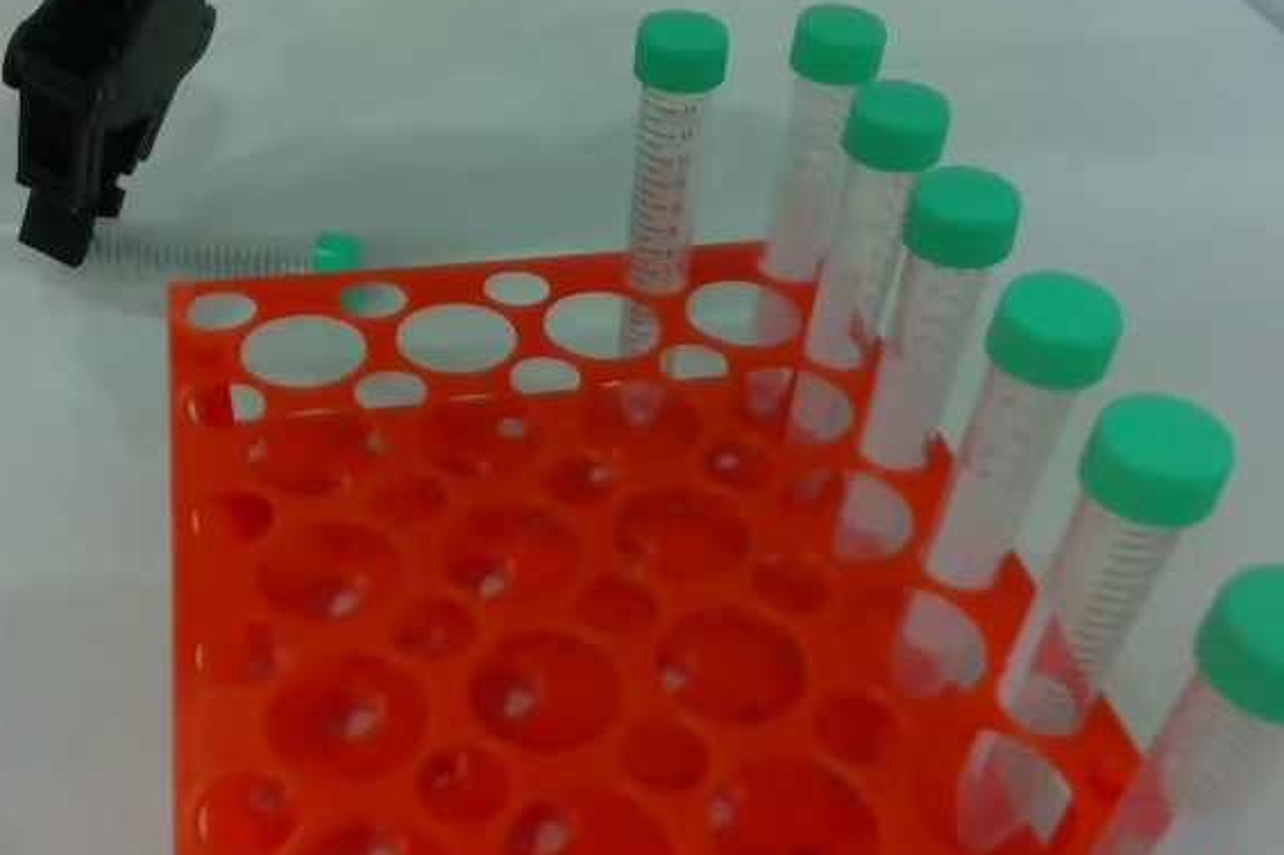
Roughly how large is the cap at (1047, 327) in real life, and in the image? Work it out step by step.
Physical size ≈ 2.0 cm
Edges: (998, 311), (1114, 350)
Apparent size = sqrt((1114 - 998)^2 + (350 - 311)^2) = 122 px
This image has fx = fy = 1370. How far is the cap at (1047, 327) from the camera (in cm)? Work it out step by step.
Distance = focal length * physical size / apparent size = 1370 * 2.0 / 122 = 22.5 cm
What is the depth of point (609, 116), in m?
0.52
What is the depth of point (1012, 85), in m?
0.56
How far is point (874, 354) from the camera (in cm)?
32.4
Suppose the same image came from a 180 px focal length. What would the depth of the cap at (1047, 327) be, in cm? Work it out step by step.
Distance = focal length * physical size / apparent size = 180 * 2.0 / 122 = 3.0 cm
